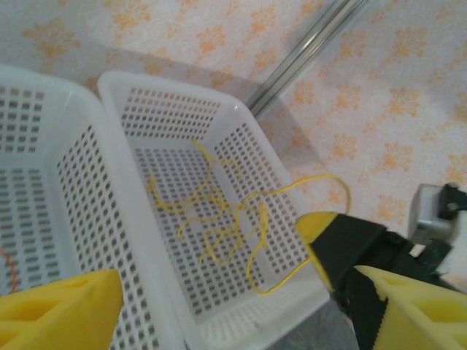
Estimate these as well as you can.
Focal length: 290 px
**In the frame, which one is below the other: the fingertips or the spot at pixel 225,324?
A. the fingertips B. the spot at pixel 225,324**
B

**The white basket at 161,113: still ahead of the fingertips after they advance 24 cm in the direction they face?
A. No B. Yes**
B

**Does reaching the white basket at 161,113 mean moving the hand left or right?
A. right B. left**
B

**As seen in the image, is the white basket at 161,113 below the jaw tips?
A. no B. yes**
A

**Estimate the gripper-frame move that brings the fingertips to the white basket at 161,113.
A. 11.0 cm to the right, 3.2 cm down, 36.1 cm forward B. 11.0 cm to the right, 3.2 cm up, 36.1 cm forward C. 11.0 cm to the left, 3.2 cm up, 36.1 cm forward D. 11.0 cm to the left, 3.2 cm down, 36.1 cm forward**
D

